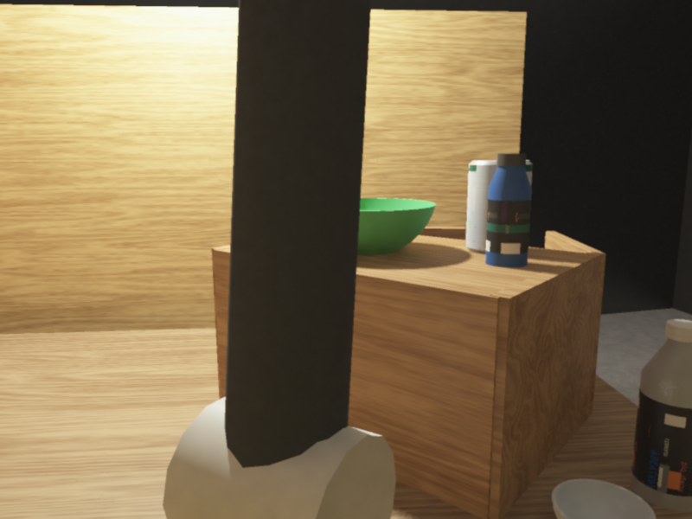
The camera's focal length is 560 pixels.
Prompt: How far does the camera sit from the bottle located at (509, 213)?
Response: It's about 23.1 in away.

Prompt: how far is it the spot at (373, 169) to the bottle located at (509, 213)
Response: About 23.0 in, straight-line.

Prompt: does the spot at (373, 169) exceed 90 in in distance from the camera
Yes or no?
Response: No

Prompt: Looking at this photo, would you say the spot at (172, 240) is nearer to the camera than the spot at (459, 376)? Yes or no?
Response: No

